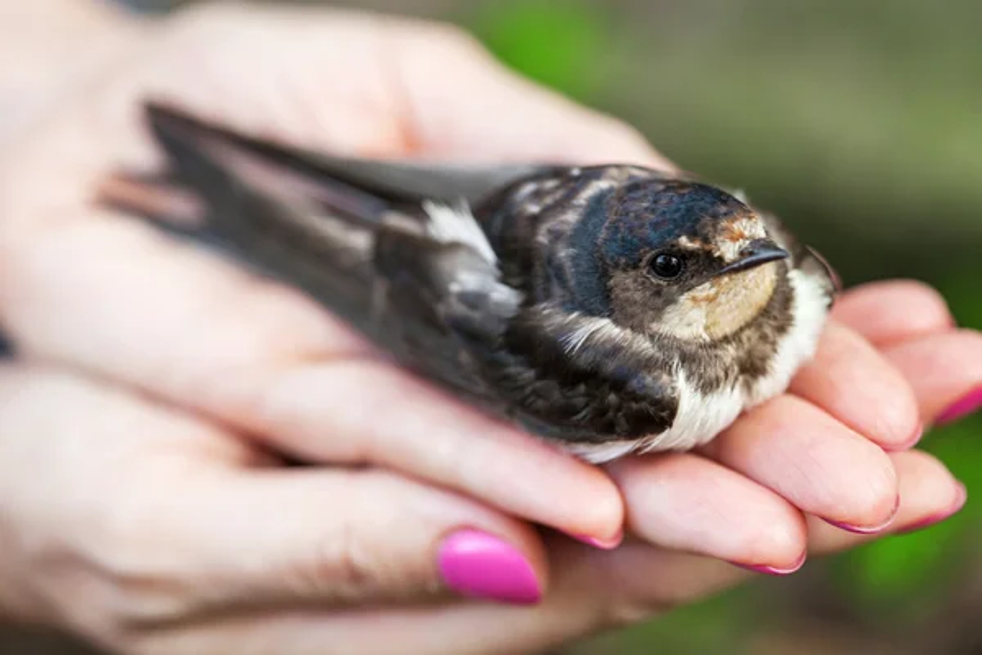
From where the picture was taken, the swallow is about 0.228 m away.
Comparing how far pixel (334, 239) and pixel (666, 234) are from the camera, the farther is pixel (334, 239).
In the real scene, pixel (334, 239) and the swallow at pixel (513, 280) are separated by 0.044 m, point to point.
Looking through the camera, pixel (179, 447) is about 0.246 m away.
